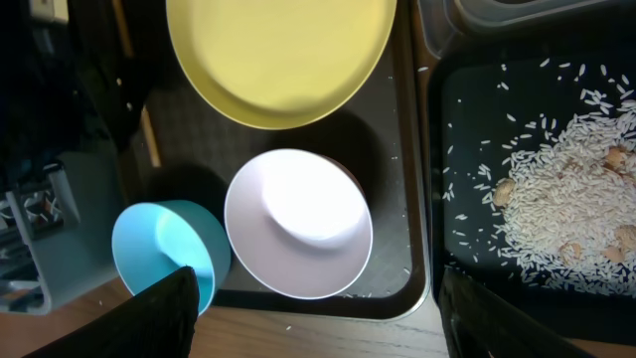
**Question:** would 40 centimeters of forward travel leave the gripper short of the white bowl near column 299, row 224
Write 1 for yes and 0 for no.
**Answer:** 0

**Question:** Give me the side offset to the white bowl near column 299, row 224, measured from the fingertips. In centimeters, please.
**Answer:** 1.5 centimeters left.

